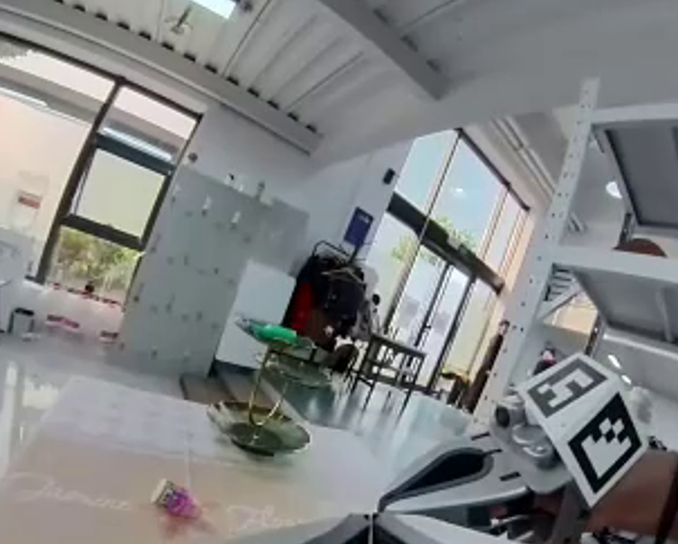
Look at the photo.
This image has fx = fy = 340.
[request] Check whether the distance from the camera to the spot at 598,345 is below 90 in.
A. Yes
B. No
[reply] A. Yes
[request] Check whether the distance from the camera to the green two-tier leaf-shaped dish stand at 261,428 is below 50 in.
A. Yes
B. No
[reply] A. Yes
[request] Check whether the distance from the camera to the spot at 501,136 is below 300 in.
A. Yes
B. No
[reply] A. Yes
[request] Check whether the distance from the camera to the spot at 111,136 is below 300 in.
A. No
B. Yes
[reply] B. Yes
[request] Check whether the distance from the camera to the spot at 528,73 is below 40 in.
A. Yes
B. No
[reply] B. No
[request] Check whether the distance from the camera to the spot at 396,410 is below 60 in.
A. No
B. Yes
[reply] A. No
